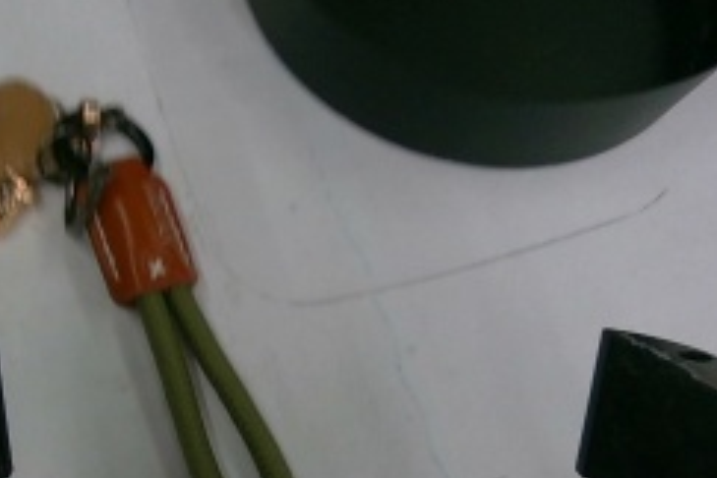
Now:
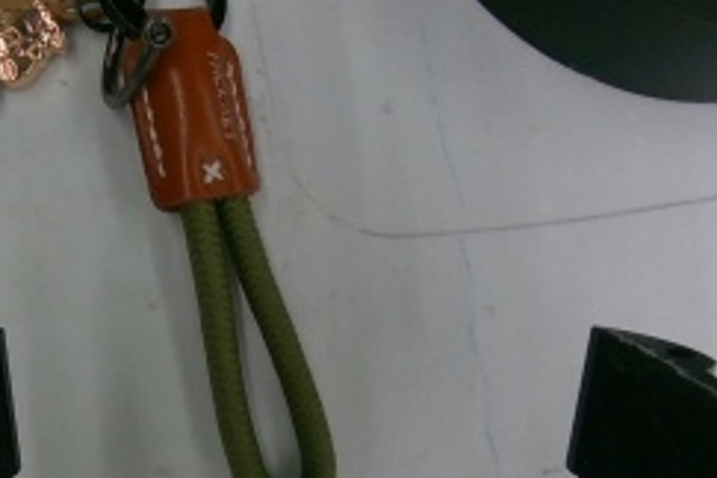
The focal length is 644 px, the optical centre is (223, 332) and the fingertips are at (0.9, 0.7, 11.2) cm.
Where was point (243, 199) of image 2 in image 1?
[186, 288]
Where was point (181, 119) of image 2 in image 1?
[127, 233]
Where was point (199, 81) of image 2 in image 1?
[138, 206]
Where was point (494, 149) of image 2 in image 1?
[385, 224]
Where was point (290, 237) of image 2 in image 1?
[231, 316]
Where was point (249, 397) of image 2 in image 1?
[214, 451]
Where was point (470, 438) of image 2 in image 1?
[419, 461]
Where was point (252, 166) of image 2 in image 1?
[189, 262]
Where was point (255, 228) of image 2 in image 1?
[200, 312]
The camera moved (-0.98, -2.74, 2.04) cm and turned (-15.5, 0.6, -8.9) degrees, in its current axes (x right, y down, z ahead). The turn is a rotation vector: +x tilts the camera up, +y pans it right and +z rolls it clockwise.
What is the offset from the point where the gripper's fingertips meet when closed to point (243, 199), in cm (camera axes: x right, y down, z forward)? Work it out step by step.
In image 1: (186, 288)
Lens distortion: small
With the camera's turn undone = (186, 288) rotated by (15.5, -0.6, 8.9) degrees = (199, 100)
Shift in y = 100 − 199 = -99 px
Pixels from centre = 100 − 332 = -232 px
Depth = (focal length × move down − pixels from centre × move ahead) ÷ shift = (644 × (-2.74) − (-232) × 2.04) ÷ (-99) = (-1764.56 − (-473.28)) ÷ (-99) = -1291.28 ÷ (-99) = 13.0 cm
Right of the camera = (x − centre x) × depth ÷ focal length = (243 − 223) × 13.0 ÷ 644 = 0.4 cm
Down from the camera = (y − centre y) × depth ÷ focal length = (199 − 332) × 13.0 ÷ 644 = -2.7 cm
Offset = (right, down, depth) − fingertips = (0.4, -2.7, 13.0) − (0.9, 0.7, 11.2) = (-0.5, -3.4, 1.8) cm
Between the fingers? no
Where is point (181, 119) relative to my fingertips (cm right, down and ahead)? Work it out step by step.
In image 1: (127, 233)
Lens distortion: small
With the camera's turn undone = (127, 233) rotated by (15.5, -0.6, 8.9) degrees = (144, 26)
Shift in y = 26 − 119 = -93 px
Pixels from centre = 26 − 332 = -306 px
Depth = (focal length × move down − pixels from centre × move ahead) ÷ shift = (644 × (-2.74) − (-306) × 2.04) ÷ (-93) = (-1764.56 − (-624.24)) ÷ (-93) = -1140.32 ÷ (-93) = 12.3 cm
Right of the camera = (x − centre x) × depth ÷ focal length = (181 − 223) × 12.3 ÷ 644 = -0.8 cm
Down from the camera = (y − centre y) × depth ÷ focal length = (119 − 332) × 12.3 ÷ 644 = -4.1 cm
Offset = (right, down, depth) − fingertips = (-0.8, -4.1, 12.3) − (0.9, 0.7, 11.2) = (-1.7, -4.8, 1.1) cm
Between the fingers? no
